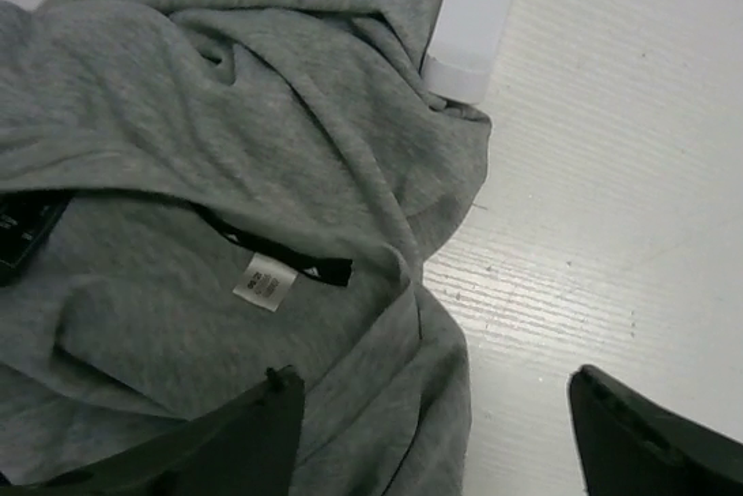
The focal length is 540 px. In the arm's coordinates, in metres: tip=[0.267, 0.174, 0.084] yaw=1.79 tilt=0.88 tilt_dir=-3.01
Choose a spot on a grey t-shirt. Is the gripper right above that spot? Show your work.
Grey t-shirt: at (252, 91)
Spot straight below the gripper: (422, 364)
Gap right in the image ≈ -0.060 m
Gap up in the image ≈ 0.097 m
Image right, in the arm's axes = (cos(yaw), sin(yaw)) = (cos(1.79), sin(1.79)) = (-0.217, 0.976)
Image up, in the arm's axes = (-sin(yaw), cos(yaw)) = (-0.976, -0.217)
Move = gap right × image right + gap up × image up = -0.060 × (-0.217, 0.976) + 0.097 × (-0.976, -0.217) = (-0.082, -0.080) m
Target = tip + move = (0.267, 0.174) + (-0.082, -0.080) = (0.185, 0.094) m
Length of the move = √((-0.082)² + (-0.080)²) = 0.115 m
Lined up (within 0.02 m)? 0.115 ≥ 0.02, so no
